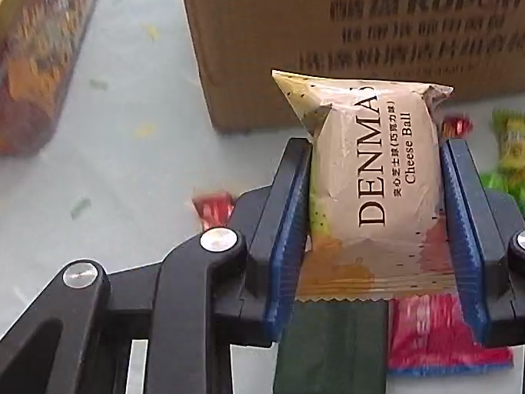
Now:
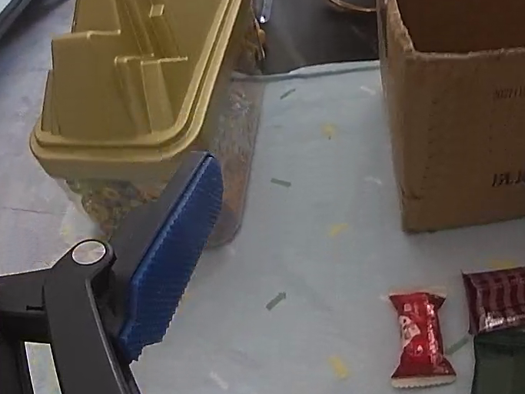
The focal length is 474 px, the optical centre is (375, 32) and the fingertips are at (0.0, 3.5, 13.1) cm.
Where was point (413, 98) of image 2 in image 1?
out of view
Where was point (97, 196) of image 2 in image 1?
out of view
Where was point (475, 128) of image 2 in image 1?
out of view
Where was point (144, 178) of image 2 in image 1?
out of view
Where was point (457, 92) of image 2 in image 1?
out of view
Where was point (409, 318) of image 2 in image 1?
[207, 223]
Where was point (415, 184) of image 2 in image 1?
[211, 65]
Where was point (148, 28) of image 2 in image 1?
out of view
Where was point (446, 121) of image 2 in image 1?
out of view
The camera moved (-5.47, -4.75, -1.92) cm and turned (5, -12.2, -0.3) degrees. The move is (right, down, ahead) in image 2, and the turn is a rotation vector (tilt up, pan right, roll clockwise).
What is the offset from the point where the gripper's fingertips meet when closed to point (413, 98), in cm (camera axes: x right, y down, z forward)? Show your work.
In image 1: out of view, so can't triangulate
Depth by eye ≈ 21.2 cm
Right of the camera = (x − centre x) × depth / focal length = (413 − 375) × 21.2 / 474 = 1.7 cm
Down from the camera = (y − centre y) × depth / focal length = (98 − 32) × 21.2 / 474 = 3.0 cm
Offset = (right, down, depth) − fingertips = (1.7, 3.0, 21.2) − (0.0, 3.5, 13.1) = (1.7, -0.5, 8.1) cm
Between the fingers? no
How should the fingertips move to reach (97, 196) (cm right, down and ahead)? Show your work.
In image 1: out of view, so can't triangulate
Depth by eye ≈ 24.4 cm
Right of the camera ≈ -17.2 cm
Down from the camera ≈ 10.1 cm
Offset = (right, down, depth) − fingertips = (-17.2, 10.1, 24.4) − (0.0, 3.5, 13.1) = (-17.2, 6.6, 11.3) cm
Between the fingers? no
